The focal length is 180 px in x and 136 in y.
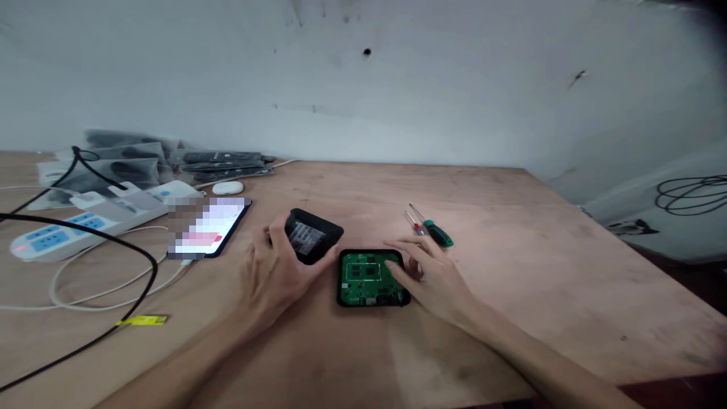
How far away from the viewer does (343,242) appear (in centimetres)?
33.6

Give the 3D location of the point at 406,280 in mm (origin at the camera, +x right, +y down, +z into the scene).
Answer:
(63, 140, 253)

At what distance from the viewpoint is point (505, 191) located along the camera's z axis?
0.524 meters

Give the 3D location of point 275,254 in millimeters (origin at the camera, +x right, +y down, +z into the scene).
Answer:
(-114, 84, 234)

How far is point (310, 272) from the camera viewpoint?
0.253 metres

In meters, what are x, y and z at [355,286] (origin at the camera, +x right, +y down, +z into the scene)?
(-0.012, 0.169, 0.285)

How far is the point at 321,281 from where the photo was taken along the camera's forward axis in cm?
28.3

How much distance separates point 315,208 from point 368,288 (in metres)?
0.233

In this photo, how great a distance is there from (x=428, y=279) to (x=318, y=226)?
0.193 m

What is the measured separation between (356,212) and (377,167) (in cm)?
23.3

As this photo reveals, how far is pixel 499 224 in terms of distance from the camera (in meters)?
0.422

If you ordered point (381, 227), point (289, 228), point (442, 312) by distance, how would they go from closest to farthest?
point (442, 312) < point (289, 228) < point (381, 227)

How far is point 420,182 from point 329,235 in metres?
0.342

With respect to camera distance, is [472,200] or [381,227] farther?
[472,200]

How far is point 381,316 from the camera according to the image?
0.848ft

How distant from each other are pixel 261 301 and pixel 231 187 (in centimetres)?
32.3

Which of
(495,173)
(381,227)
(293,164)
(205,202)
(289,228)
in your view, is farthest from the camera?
(495,173)

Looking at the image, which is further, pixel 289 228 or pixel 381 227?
pixel 381 227

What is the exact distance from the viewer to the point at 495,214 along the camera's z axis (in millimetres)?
446

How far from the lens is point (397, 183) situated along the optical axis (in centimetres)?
49.6

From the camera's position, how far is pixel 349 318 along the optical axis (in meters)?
0.256

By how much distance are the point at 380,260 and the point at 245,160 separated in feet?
1.496
